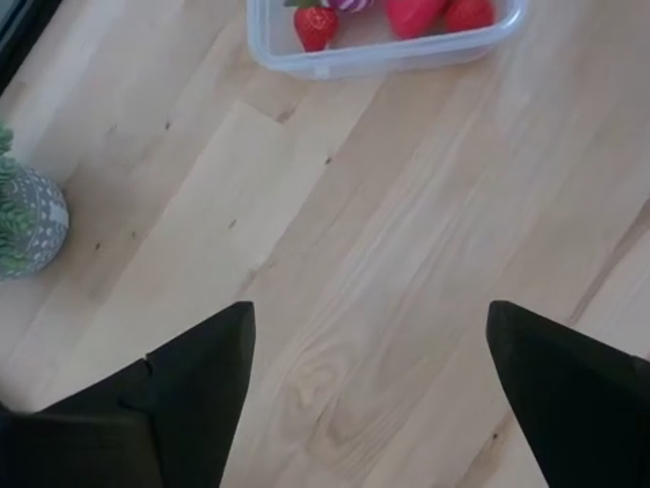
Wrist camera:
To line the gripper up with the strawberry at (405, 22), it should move 4 cm right and 10 cm up.
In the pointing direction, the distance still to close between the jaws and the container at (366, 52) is 20 cm.
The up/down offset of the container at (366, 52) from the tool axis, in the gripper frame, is 8 cm up.
